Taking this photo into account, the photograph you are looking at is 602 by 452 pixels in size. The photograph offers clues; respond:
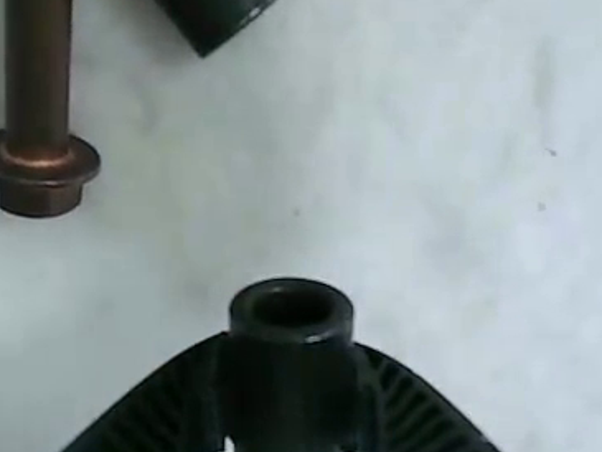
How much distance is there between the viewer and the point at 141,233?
149 mm

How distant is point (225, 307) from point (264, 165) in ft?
0.099

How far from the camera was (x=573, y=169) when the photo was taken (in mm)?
149

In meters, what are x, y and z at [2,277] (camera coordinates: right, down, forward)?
(-0.059, 0.010, 0.149)

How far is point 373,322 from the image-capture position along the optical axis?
0.155m

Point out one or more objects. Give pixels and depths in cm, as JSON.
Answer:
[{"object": "copper bolt", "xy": [37, 55], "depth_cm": 12.3}, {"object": "short black sleeve", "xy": [287, 442], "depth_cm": 12.0}]

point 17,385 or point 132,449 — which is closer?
point 132,449

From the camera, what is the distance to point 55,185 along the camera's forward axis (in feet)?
0.419

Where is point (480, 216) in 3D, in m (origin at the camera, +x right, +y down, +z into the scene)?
(0.037, -0.002, 0.151)

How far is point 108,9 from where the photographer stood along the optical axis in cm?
13.9

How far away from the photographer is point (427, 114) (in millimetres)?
146

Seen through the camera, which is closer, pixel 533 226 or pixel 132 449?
pixel 132 449

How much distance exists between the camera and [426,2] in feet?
0.466

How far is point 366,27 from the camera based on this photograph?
0.468 feet

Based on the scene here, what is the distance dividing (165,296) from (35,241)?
2.7cm

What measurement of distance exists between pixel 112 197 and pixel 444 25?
7.1 cm

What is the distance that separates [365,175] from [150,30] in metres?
0.048
